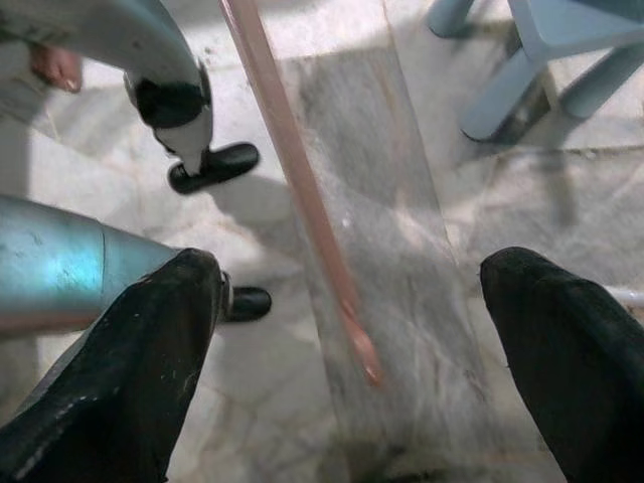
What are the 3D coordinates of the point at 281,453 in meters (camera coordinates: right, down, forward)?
(-0.078, 0.408, 0.765)

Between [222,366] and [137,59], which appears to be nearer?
[137,59]

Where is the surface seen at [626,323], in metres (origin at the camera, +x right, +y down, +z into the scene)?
(0.048, 0.014, 0.064)

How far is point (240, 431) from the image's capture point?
0.769m

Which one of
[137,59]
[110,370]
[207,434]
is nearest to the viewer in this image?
[110,370]

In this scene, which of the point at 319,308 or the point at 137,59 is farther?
the point at 319,308

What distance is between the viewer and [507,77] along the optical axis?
2.371 ft

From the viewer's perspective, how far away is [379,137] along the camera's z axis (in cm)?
86.1

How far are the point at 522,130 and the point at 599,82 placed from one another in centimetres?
15.5

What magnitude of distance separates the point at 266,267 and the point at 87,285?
54.2 centimetres

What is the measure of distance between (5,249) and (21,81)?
0.883 meters

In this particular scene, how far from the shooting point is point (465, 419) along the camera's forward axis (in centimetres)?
77.8

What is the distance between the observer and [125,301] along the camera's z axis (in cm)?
7.0

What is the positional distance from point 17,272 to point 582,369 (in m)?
0.278

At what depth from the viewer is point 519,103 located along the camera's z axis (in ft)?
2.910

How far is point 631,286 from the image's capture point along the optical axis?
82.3 centimetres

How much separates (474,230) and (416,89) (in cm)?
33.2

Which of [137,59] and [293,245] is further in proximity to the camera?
[293,245]

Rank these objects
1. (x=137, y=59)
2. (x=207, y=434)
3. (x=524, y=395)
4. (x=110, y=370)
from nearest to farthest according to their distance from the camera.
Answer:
(x=110, y=370), (x=524, y=395), (x=137, y=59), (x=207, y=434)

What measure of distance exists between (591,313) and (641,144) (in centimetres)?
106.5

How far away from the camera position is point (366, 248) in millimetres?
821

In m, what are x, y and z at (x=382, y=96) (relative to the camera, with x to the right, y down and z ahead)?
(0.130, -0.306, 0.877)

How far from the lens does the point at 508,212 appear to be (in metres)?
0.842
